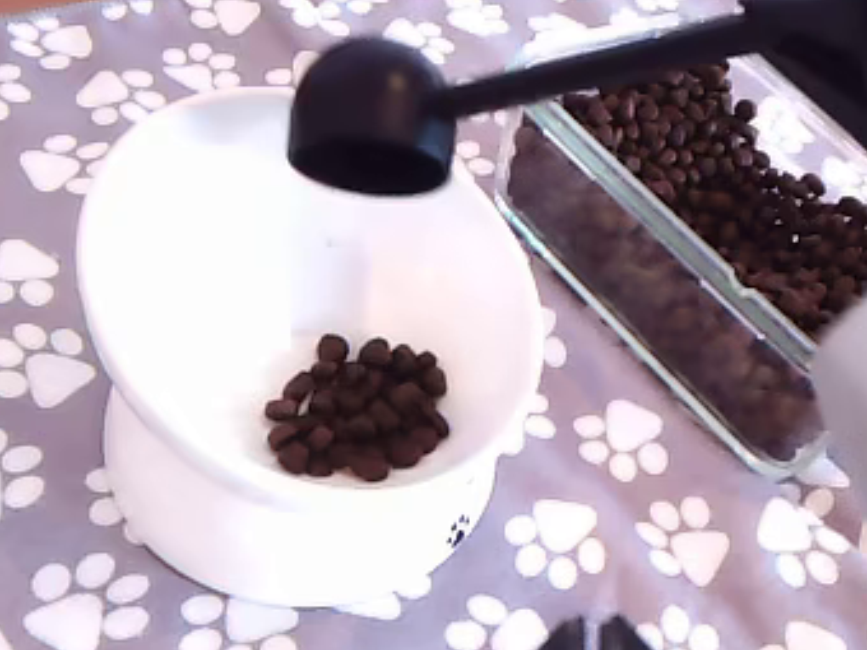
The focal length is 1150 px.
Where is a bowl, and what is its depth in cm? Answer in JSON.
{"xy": [207, 289], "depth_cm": 32.4}
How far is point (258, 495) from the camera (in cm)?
28.3
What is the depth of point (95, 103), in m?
0.443
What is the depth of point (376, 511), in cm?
29.2
